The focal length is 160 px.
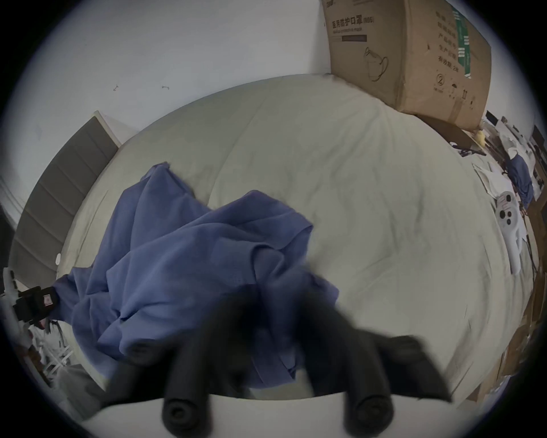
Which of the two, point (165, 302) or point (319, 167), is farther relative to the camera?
point (319, 167)

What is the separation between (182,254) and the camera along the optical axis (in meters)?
0.15

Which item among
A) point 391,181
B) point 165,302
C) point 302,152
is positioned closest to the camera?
point 165,302

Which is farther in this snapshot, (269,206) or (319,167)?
(319,167)

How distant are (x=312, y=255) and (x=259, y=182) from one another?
113 mm

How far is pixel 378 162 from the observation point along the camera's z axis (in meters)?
0.19

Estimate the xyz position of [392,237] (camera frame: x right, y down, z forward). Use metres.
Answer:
(0.119, 0.018, 0.133)

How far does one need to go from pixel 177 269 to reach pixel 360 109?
1.515ft

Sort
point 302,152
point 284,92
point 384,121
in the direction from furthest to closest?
point 284,92 > point 384,121 > point 302,152

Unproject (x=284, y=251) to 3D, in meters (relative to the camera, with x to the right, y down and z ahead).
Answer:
(0.010, 0.030, 0.147)

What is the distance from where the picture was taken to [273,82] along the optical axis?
546 millimetres

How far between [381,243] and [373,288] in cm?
4.4

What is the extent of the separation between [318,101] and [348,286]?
1.395 ft

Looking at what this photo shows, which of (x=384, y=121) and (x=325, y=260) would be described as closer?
(x=325, y=260)

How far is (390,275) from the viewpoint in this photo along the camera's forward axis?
11.6 cm

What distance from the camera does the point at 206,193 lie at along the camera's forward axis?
0.21m

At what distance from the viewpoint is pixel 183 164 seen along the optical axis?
0.27 meters

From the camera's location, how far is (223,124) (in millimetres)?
334

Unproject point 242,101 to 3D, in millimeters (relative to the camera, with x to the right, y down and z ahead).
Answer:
(-97, -374, 422)

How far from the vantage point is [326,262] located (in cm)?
13.5

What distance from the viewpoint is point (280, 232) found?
0.16 meters

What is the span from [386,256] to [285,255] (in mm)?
97

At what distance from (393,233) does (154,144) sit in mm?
649
